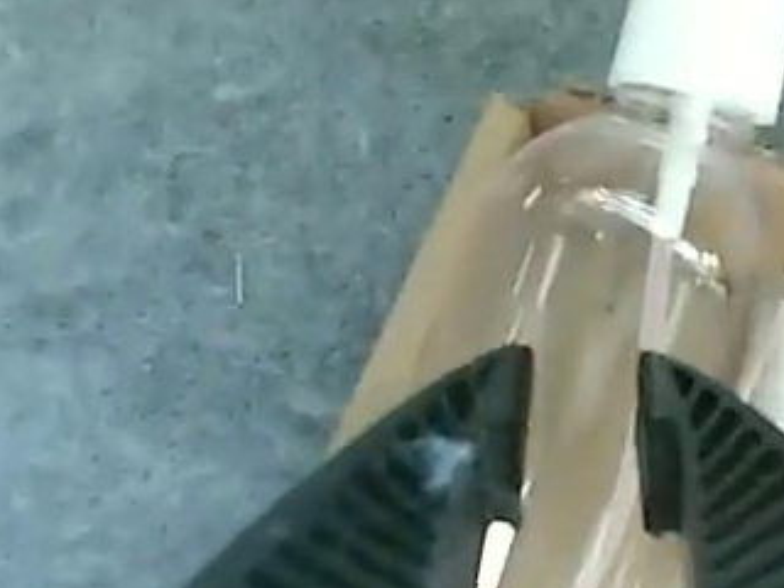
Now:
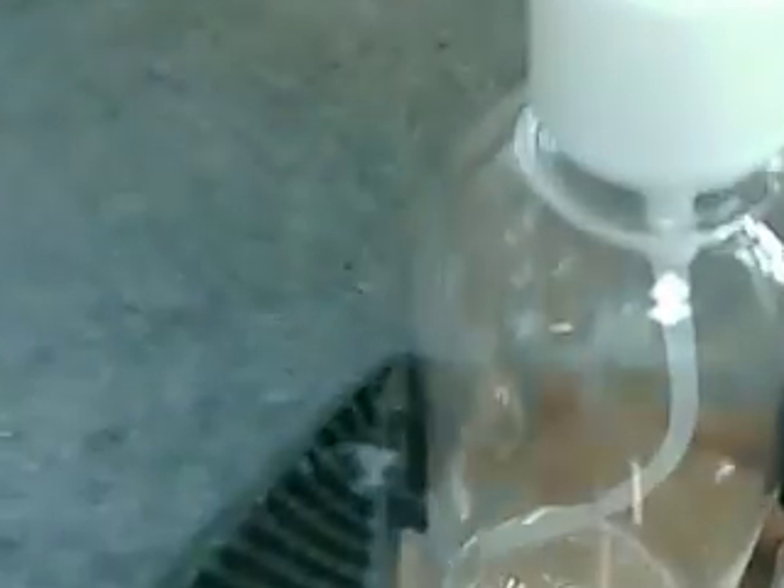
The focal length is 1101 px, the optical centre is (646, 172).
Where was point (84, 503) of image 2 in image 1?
[10, 227]
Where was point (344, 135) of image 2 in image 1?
out of view
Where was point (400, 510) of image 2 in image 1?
on the gripper
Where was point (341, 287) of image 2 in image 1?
out of view
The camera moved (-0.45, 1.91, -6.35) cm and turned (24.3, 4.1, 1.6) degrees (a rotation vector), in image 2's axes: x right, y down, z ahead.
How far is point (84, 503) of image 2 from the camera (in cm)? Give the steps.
In image 1: (10, 227)
Lens distortion: small
Corrected for the turn = (10, 227) rotated by (-24.3, -4.1, -1.6) degrees = (-185, 777)
Parallax in y = 777 − 503 = 274 px
Pixels from centre = 777 − 172 = 605 px
Depth = (focal length × move down − pixels from centre × move ahead) ÷ parallax = (1101 × 1.91 − 605 × (-6.35)) ÷ 274 = (2102.91 − (-3841.75)) ÷ 274 = 5944.66 ÷ 274 = 21.7 cm
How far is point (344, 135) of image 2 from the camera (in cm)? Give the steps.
In image 1: out of view, so can't triangulate
Depth ≈ 29.4 cm
